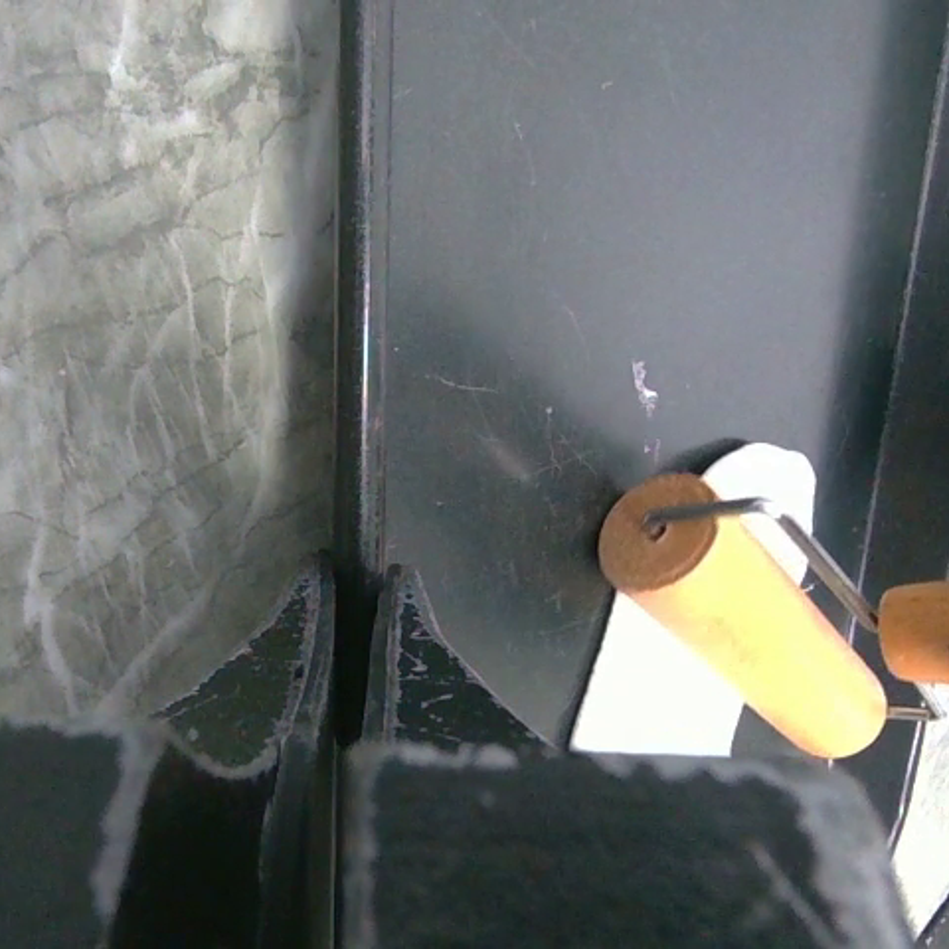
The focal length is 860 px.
the black tray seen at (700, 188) lateral displacement from the gripper axis (inches; count right as positive) ... 2.9
the black tray along-axis distance ahead of gripper (inches) ... 3.8
jaw tip to the wooden roller seen at (694, 568) distance (inches) ... 2.9
